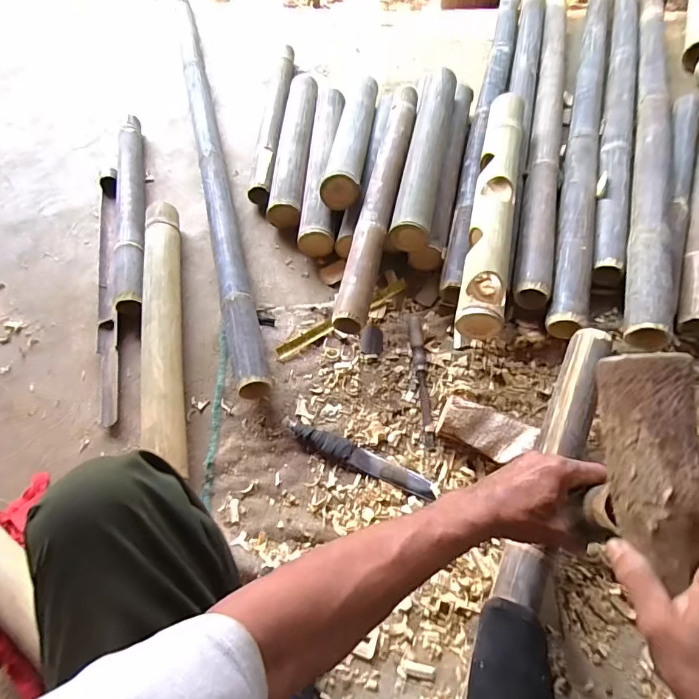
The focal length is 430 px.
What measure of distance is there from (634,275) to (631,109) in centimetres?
53.3

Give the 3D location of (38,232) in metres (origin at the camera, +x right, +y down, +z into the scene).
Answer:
(-0.730, -0.273, 0.972)

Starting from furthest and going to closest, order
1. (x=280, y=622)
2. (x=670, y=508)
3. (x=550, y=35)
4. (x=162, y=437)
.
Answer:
(x=550, y=35)
(x=162, y=437)
(x=670, y=508)
(x=280, y=622)

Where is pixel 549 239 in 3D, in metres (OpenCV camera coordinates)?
(0.360, -0.198, 0.818)

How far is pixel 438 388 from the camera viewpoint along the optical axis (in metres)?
0.753

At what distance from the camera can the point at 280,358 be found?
787 millimetres

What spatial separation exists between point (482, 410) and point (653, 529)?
0.341 metres

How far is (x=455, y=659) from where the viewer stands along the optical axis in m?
0.564

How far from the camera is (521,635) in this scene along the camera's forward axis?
49.1 centimetres

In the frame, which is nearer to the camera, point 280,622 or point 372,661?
point 280,622

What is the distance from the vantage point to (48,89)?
1265 millimetres

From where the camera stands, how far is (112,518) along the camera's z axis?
298 millimetres

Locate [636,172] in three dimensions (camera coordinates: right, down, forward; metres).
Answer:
(0.585, -0.362, 0.940)

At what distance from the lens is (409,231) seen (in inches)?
32.25

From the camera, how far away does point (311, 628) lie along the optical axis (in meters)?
0.294

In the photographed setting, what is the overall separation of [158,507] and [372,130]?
967 millimetres

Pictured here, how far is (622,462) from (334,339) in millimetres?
524

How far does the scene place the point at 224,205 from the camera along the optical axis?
910mm

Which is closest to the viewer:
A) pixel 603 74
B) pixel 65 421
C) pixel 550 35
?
pixel 65 421

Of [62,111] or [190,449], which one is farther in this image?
[62,111]

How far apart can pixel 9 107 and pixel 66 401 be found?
1016 millimetres

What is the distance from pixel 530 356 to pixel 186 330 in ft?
2.065
